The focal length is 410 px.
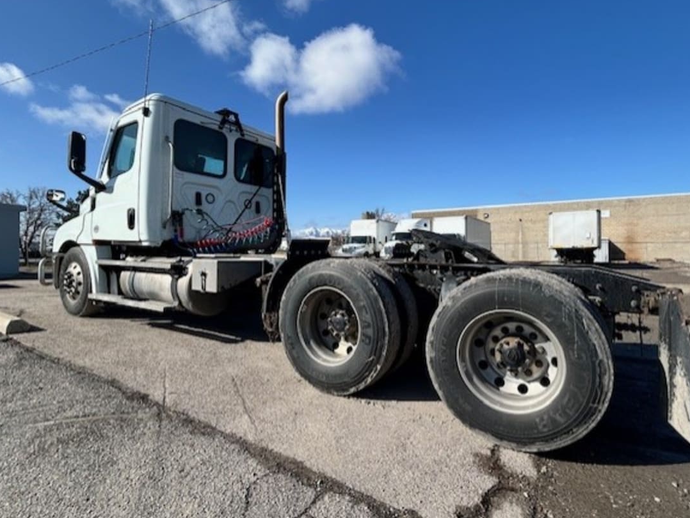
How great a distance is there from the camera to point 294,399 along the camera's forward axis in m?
3.58

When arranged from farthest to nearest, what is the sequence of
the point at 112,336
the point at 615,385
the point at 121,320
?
the point at 121,320, the point at 112,336, the point at 615,385

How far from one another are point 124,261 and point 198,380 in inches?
120

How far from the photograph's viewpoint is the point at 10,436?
2.92 m

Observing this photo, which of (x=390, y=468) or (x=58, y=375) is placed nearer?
(x=390, y=468)

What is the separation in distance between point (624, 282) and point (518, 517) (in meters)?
1.79

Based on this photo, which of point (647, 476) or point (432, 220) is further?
point (432, 220)

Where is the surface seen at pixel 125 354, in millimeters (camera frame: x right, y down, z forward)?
(-2571, 1126, 4928)

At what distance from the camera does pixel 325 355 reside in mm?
3817

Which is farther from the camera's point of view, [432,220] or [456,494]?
[432,220]

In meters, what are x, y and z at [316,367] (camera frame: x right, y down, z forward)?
(-0.25, 0.99, 3.74)

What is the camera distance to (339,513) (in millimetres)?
2075

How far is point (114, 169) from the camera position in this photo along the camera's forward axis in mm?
6336

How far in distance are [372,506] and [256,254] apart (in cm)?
415

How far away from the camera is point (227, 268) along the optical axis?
487 cm

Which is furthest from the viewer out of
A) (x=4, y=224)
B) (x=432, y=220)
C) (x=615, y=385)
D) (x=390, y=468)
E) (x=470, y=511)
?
(x=432, y=220)

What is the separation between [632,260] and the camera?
39.5 m

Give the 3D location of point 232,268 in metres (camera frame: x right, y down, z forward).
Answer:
(-1.32, 0.12, 4.90)

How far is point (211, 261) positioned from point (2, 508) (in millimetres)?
3008

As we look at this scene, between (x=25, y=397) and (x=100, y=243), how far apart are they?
11.5 feet

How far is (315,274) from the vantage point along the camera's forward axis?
377 cm

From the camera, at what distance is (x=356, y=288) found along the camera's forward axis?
3471mm

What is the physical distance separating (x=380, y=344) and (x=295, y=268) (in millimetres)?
1521
